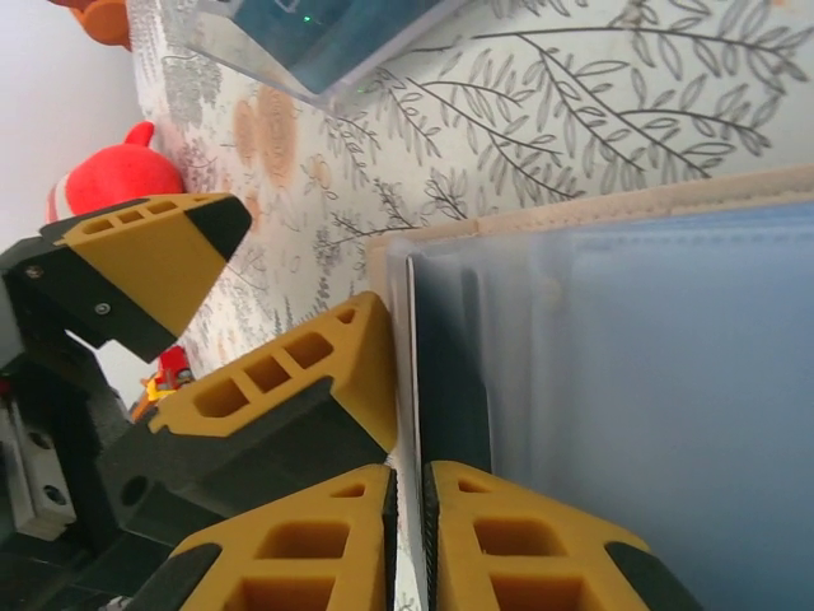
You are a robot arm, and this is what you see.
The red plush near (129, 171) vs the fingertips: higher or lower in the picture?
higher

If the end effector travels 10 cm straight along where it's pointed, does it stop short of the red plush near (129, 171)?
yes

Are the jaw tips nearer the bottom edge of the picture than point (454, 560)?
no

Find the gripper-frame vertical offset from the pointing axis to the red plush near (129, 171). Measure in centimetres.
up: 0.2 cm

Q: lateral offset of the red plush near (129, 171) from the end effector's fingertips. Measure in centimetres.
left: 19.6 cm

